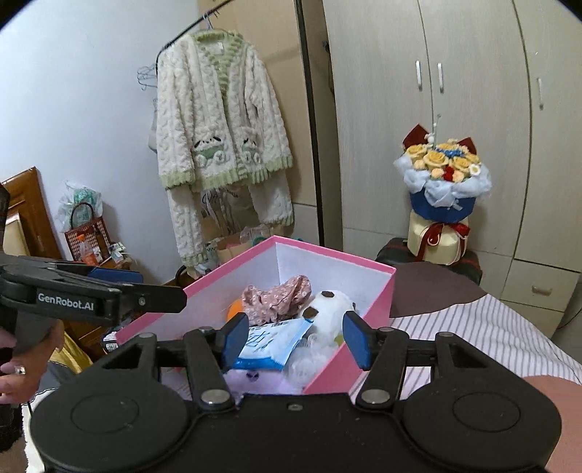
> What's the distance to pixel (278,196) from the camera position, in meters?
1.243m
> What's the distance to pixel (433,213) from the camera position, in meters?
0.638m
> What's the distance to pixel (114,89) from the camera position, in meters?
0.957m
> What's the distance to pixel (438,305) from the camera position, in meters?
0.399m
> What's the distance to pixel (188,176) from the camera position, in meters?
0.846m
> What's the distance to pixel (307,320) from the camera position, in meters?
0.316m
